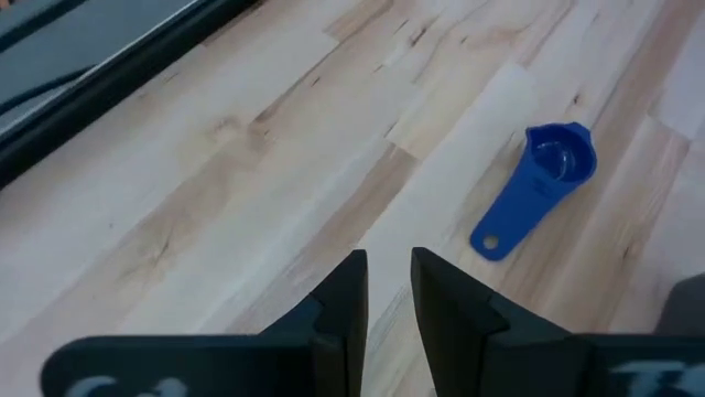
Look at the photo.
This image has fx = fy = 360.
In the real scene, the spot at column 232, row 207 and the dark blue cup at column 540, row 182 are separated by 0.230 metres, point to point.
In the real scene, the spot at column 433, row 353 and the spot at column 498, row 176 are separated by 0.234 metres, point to point.
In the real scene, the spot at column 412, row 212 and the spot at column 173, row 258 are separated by 0.176 metres, point to point.
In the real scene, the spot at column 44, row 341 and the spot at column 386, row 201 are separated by 0.243 metres, point to point.
